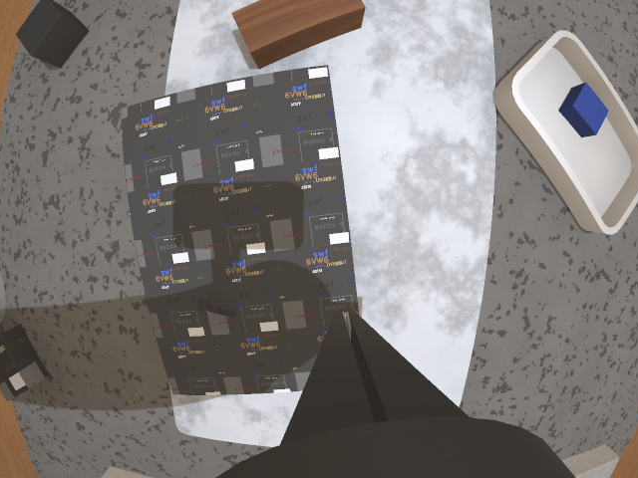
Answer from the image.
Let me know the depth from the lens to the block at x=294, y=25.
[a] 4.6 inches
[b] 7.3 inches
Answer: b
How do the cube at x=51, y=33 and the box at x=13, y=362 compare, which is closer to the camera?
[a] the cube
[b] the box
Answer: a
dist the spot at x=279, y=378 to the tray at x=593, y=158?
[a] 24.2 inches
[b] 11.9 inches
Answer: b
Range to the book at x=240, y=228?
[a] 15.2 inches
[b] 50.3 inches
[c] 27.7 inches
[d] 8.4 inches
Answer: d
